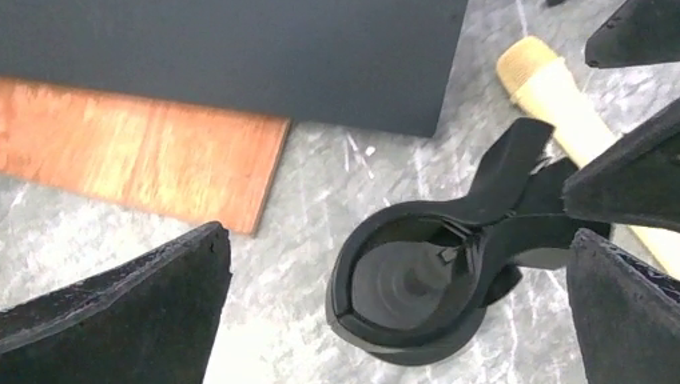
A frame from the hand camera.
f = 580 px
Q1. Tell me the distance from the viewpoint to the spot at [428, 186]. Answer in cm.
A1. 42.8

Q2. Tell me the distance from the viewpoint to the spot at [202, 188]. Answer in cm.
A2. 41.6

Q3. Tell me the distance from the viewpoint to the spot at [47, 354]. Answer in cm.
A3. 8.3

